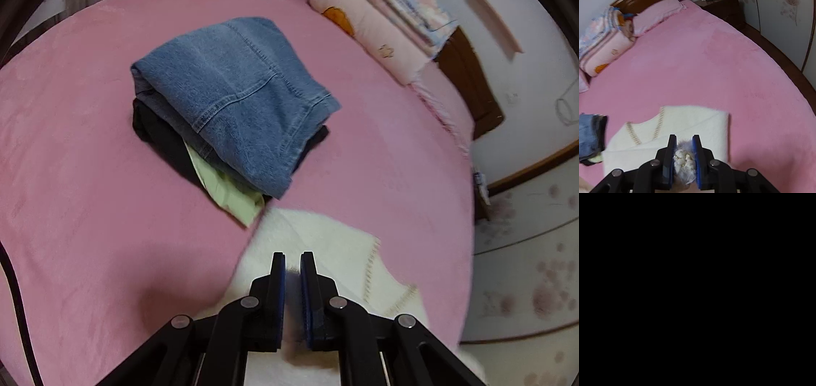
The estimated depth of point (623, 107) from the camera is 573 millimetres.
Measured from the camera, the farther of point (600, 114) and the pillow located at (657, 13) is the pillow located at (657, 13).
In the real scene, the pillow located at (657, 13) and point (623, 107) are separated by 1044 millimetres, point to point.
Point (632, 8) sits 1087 millimetres from the camera.
